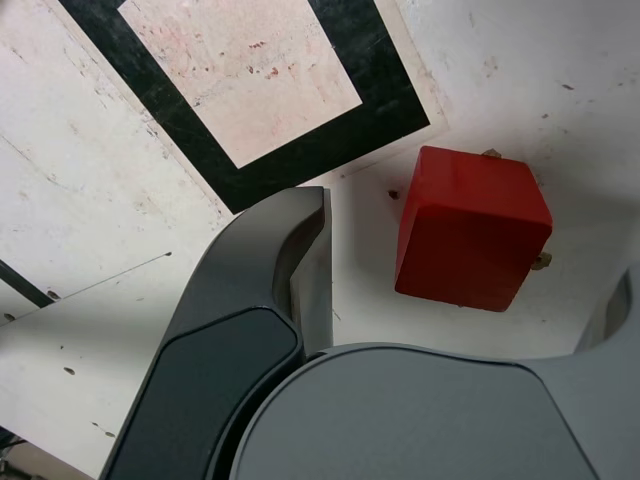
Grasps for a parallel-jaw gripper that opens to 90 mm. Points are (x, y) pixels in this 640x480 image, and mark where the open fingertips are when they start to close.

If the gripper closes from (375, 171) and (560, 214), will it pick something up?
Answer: Yes

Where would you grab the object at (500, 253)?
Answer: [[366, 194], [553, 236]]

